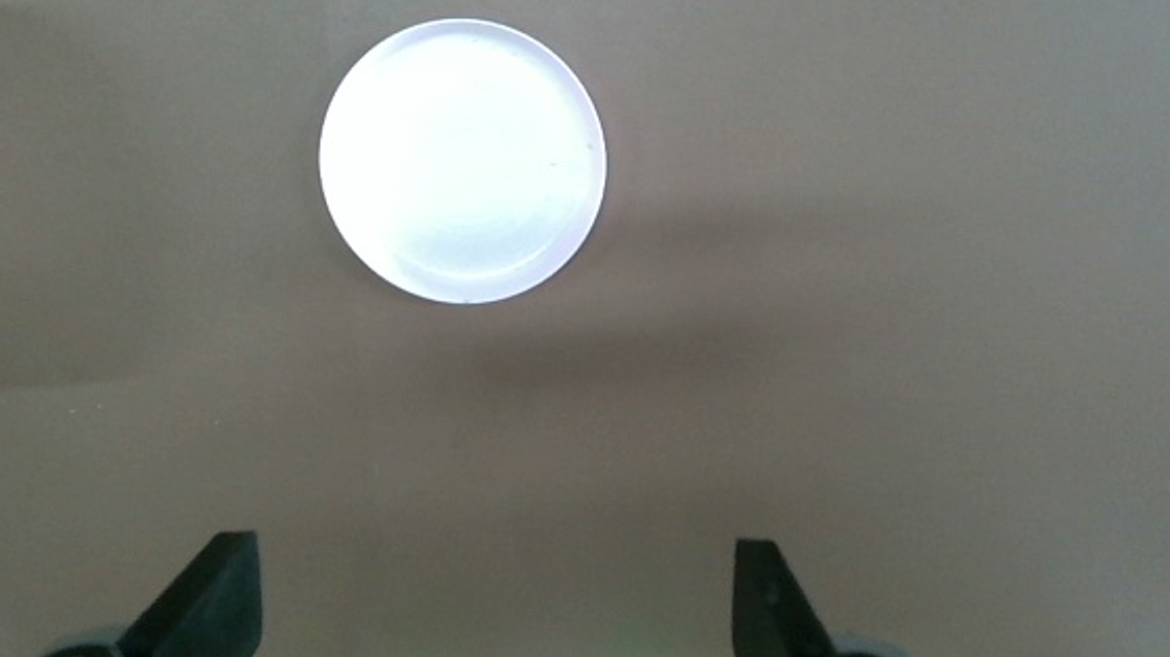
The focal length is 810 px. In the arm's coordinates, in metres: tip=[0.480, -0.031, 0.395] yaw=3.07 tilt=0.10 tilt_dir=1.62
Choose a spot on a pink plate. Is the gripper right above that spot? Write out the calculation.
Pink plate: at (463, 162)
Going straight down, the gripper lands at: (529, 227)
Error right in the image ≈ -0.042 m
Error up in the image ≈ 0.045 m
Image right, in the arm's axes = (cos(yaw), sin(yaw)) = (cos(3.07), sin(3.07)) = (-0.997, 0.072)
Image up, in the arm's axes = (-sin(yaw), cos(yaw)) = (-0.072, -0.997)
Move = error right × image right + error up × image up = -0.042 × (-0.997, 0.072) + 0.045 × (-0.072, -0.997) = (0.039, -0.048) m
Goal = tip + move = (0.480, -0.031) + (0.039, -0.048) = (0.519, -0.079) m
Length of the move = √(0.039² + (-0.048)²) = 0.062 m
Lined up (within 0.02 m)? 0.062 ≥ 0.02, so no
